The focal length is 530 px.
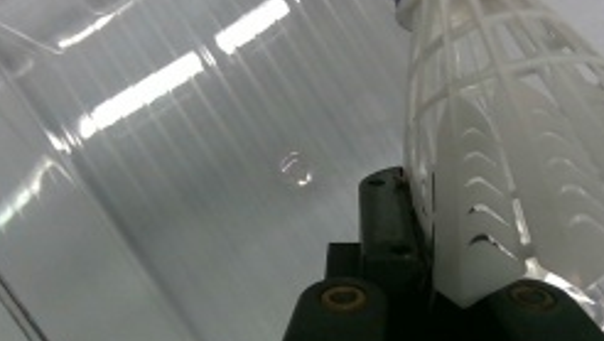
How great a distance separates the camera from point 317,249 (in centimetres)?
21.4

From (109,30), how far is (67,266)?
9.5 centimetres

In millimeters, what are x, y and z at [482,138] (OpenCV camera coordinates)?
(28, -5, 80)

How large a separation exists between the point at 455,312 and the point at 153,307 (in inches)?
6.51

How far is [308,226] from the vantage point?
0.705 ft

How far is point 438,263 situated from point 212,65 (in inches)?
6.24

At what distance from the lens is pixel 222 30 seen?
21.8 cm

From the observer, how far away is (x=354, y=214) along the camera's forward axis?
8.42 inches

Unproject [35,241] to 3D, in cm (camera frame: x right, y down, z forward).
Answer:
(-10.5, 2.9, 22.1)

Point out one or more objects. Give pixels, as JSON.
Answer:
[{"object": "white shuttlecock", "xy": [521, 133]}]

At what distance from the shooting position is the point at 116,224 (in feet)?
0.720

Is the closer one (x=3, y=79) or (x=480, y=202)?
(x=480, y=202)

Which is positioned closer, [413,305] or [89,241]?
[413,305]

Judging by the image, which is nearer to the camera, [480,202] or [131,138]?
[480,202]

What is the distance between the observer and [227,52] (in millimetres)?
217

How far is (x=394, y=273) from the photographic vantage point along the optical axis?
81mm

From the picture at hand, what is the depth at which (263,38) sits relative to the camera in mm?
217

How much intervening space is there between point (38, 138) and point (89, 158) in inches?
0.84
